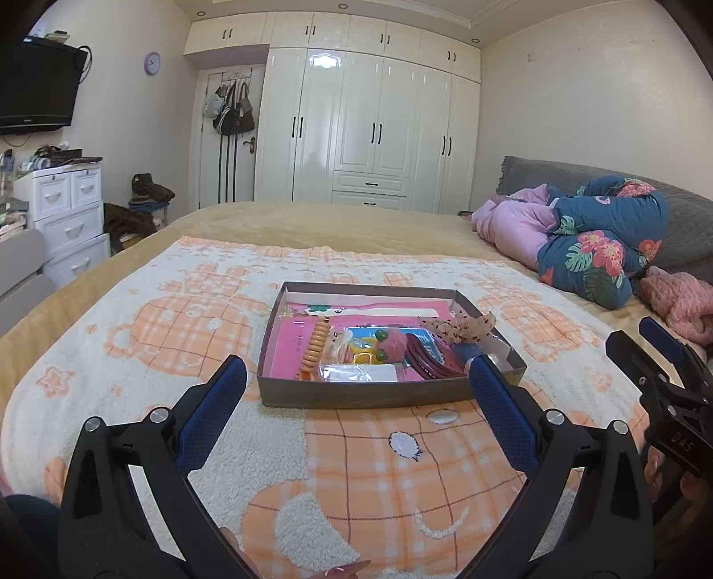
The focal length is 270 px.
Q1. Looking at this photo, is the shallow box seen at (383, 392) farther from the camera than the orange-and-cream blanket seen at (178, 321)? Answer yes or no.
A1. no

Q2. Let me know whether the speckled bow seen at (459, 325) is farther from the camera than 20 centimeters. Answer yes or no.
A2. yes

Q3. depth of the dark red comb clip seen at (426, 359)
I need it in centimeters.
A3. roughly 32.6 centimeters

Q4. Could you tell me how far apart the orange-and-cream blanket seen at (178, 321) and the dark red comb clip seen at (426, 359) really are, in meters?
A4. roughly 0.349 meters

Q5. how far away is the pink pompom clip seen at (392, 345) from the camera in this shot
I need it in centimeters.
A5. roughly 30.0 centimeters

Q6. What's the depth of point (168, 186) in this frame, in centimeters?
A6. roughly 230.7 centimeters

